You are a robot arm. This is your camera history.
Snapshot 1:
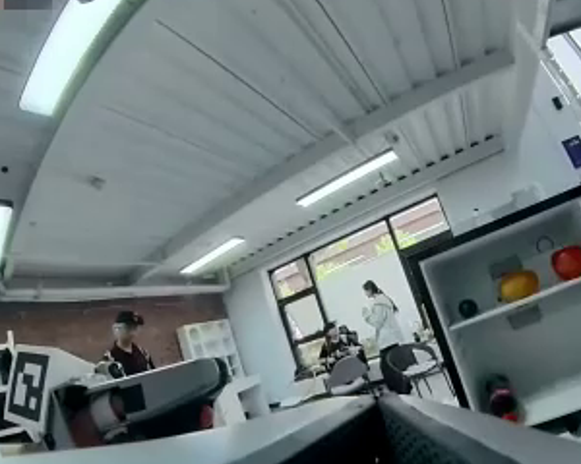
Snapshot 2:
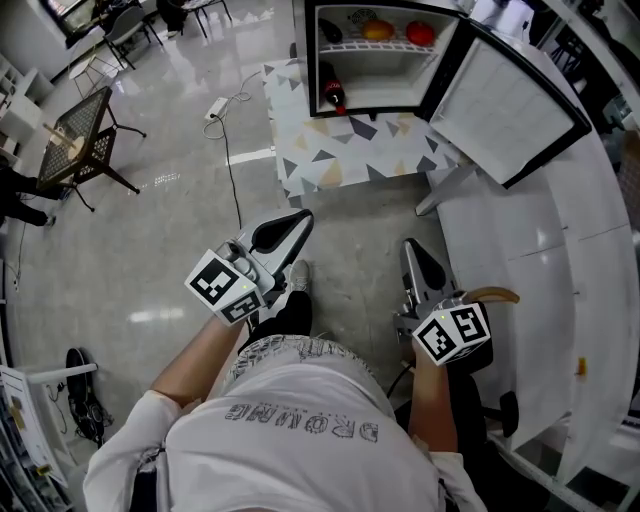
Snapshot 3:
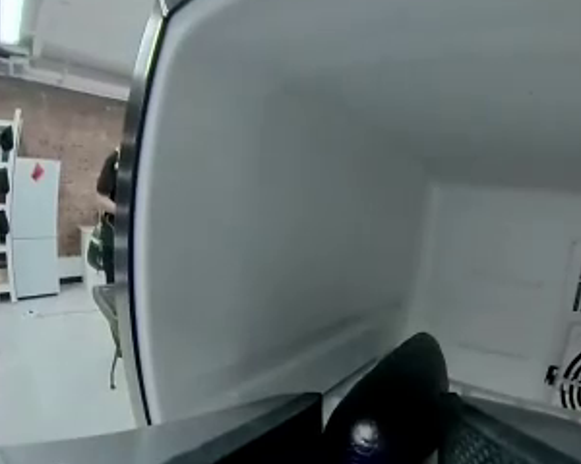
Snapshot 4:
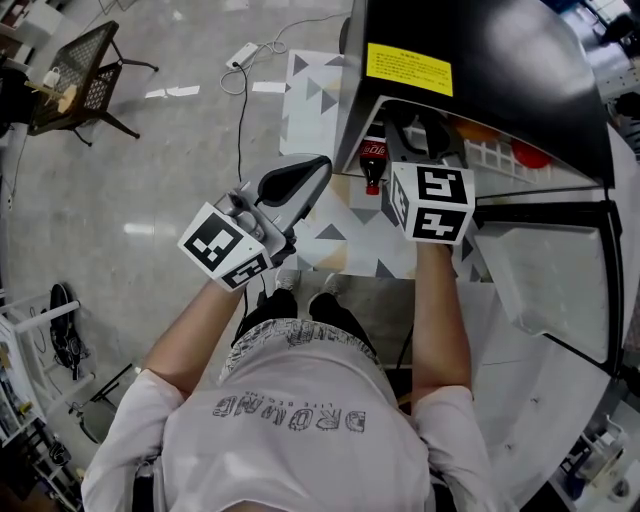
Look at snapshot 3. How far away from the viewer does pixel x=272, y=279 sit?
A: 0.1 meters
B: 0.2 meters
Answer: A
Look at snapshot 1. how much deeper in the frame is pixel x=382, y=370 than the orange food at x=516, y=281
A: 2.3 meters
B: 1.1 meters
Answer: A
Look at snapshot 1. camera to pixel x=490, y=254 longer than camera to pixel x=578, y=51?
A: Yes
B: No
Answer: B
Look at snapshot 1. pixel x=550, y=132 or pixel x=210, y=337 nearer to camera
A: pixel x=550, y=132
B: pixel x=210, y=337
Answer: A
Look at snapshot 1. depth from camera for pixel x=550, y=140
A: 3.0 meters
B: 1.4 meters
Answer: A
